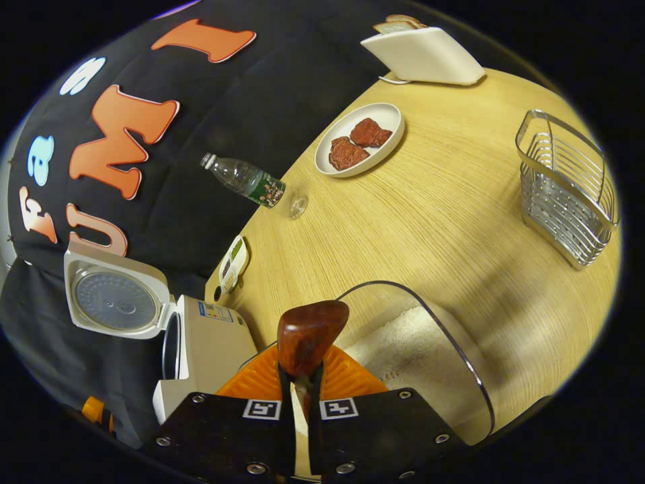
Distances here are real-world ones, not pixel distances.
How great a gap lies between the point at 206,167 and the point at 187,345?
322mm

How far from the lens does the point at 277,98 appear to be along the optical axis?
0.453 meters

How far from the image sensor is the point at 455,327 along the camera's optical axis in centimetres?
15.1

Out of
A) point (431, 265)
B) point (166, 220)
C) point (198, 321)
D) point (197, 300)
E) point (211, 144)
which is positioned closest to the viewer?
point (431, 265)

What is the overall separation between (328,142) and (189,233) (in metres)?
0.573

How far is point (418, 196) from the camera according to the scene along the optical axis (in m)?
0.247

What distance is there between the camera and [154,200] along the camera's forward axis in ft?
1.700

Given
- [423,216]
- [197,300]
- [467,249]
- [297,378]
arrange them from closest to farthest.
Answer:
[297,378] < [467,249] < [423,216] < [197,300]

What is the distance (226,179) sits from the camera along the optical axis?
1.099ft

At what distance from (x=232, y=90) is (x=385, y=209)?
1.707 ft

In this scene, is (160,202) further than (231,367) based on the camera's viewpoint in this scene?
Yes

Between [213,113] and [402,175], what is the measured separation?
506mm

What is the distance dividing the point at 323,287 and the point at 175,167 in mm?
560

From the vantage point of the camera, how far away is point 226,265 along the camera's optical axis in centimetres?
62.1

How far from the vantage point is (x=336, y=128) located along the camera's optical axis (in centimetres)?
42.1

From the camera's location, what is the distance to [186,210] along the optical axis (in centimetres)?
59.2

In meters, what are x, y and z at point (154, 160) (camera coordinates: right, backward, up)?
(-0.473, -0.434, 0.275)

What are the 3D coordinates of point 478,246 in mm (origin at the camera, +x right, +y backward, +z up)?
(155, -172, -4)

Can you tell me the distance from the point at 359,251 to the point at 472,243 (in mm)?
150

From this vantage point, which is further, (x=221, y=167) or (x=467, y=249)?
(x=221, y=167)

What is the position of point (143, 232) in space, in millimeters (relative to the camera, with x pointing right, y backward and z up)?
(-624, -563, 43)

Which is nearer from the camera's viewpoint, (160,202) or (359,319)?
(359,319)

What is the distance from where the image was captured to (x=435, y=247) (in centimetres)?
20.9
